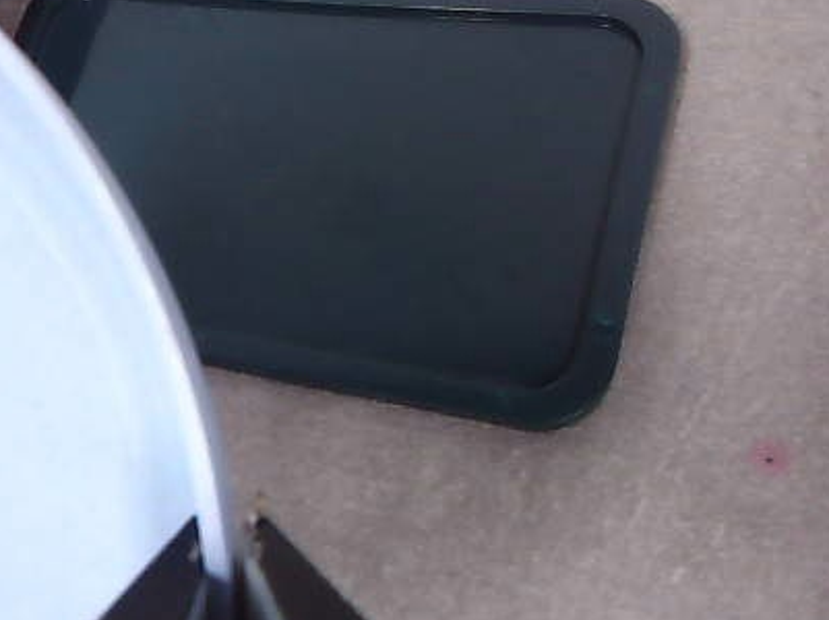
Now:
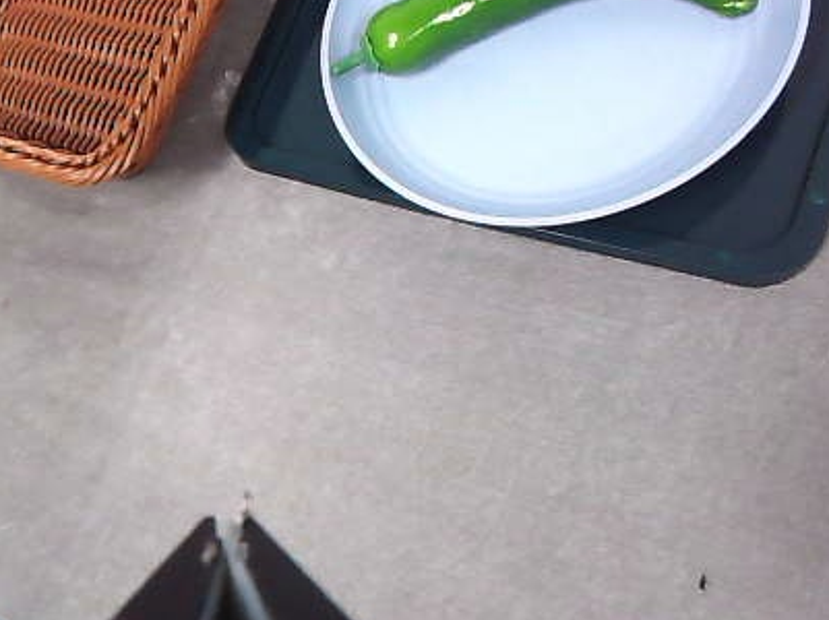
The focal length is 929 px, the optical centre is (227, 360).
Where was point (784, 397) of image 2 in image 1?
[590, 571]
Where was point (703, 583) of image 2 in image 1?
out of view
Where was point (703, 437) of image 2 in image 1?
out of view
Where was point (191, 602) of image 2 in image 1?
on the gripper
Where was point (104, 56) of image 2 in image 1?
out of view
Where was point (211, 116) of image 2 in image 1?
out of view
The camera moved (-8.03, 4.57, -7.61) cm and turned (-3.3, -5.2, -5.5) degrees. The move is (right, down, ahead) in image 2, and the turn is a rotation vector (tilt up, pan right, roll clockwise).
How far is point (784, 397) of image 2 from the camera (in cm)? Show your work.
Same point in image 1: (590, 571)
Lens distortion: small
Corrected for the turn = (590, 571) rotated by (3.3, 5.2, 5.5) degrees = (665, 561)
Parallax in y = 561 - 397 = 164 px
Pixels from centre = 561 - 360 = 201 px
Depth = (focal length × move down - pixels from centre × move ahead) / parallax = (929 × 4.57 - 201 × (-7.61)) / 164 = (4245.53 - (-1529.61)) / 164 = 5775.14 / 164 = 35.2 cm
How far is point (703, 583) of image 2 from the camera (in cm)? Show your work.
Same point in image 1: out of view, so can't triangulate
Depth by eye ≈ 34.5 cm
